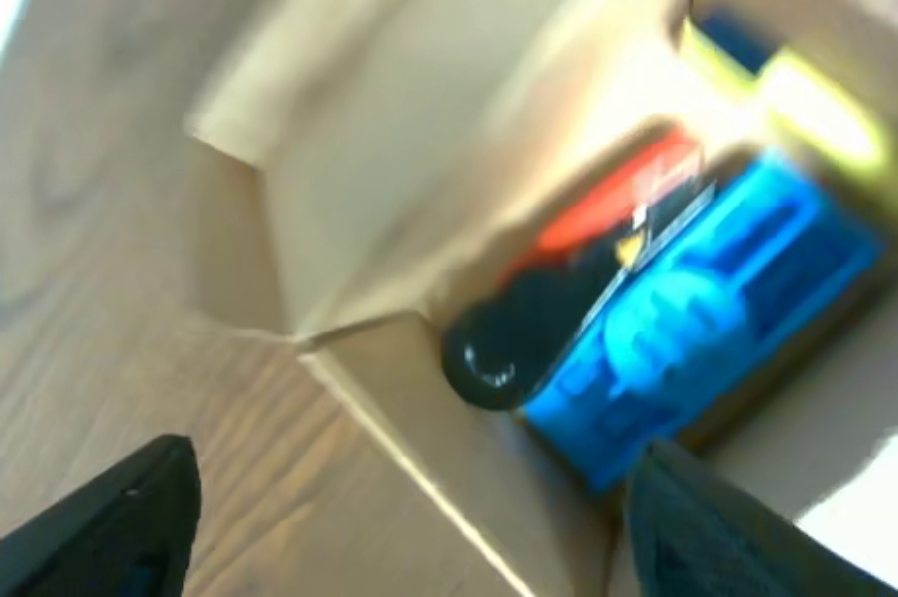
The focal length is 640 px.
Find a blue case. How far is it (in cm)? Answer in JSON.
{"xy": [768, 254], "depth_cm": 23.3}
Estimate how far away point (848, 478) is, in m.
0.16
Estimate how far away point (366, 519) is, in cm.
32.3
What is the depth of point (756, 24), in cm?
22.4
